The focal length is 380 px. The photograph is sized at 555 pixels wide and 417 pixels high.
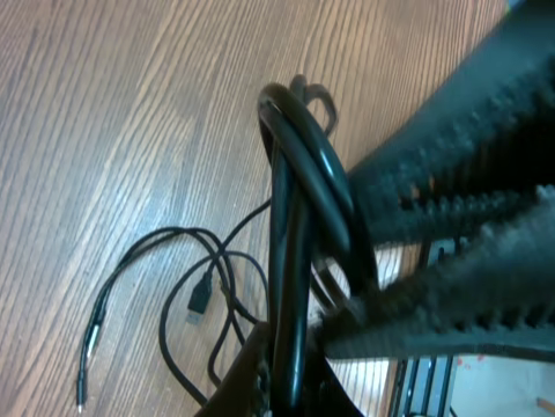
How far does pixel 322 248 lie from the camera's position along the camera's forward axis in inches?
3.21

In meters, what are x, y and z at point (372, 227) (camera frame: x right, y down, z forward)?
(0.022, 0.004, 0.085)

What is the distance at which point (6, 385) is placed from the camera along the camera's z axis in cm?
35.1

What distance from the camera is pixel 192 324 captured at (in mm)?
389

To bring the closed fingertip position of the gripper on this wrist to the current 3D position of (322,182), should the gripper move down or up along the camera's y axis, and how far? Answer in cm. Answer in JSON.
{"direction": "up", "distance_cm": 3.9}

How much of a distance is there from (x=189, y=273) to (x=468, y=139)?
0.36 metres

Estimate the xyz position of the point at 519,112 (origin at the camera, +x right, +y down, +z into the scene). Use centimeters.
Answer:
(4.7, -1.8, 7.0)

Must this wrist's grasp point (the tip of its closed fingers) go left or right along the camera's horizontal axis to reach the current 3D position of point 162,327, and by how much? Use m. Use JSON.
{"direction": "left", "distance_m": 0.118}

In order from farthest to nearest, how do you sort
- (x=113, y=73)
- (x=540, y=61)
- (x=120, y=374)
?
(x=113, y=73) → (x=120, y=374) → (x=540, y=61)

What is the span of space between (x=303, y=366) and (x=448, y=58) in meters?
0.54

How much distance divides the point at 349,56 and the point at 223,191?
0.780 feet

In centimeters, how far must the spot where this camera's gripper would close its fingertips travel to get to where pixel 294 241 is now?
3.2

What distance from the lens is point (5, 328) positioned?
1.175 feet

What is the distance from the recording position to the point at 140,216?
397 millimetres

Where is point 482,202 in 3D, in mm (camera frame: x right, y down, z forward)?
(53, -2, 95)

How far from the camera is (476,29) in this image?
0.52 meters

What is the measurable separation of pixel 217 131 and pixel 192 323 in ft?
0.69

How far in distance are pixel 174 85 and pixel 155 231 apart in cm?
16.5

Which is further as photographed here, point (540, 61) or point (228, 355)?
point (228, 355)

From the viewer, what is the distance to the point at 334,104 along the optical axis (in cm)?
45.8

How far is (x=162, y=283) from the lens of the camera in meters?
0.39

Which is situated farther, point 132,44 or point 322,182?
point 132,44

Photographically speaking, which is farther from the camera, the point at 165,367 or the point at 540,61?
the point at 165,367

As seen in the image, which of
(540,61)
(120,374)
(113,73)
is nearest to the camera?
(540,61)

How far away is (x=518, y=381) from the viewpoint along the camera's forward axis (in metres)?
1.36

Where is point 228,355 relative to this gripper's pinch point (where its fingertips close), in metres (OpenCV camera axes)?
(-0.052, 0.118, 0.295)
